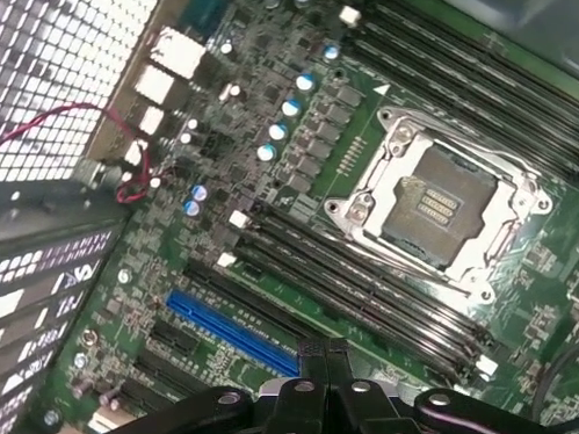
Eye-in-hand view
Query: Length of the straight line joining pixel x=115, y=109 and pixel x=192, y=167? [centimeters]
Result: 4.9 centimetres
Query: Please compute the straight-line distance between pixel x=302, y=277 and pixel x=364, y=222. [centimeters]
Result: 4.6 centimetres
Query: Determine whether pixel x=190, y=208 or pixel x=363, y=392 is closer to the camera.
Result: pixel x=363, y=392
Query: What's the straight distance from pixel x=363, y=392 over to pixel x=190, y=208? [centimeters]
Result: 16.2 centimetres
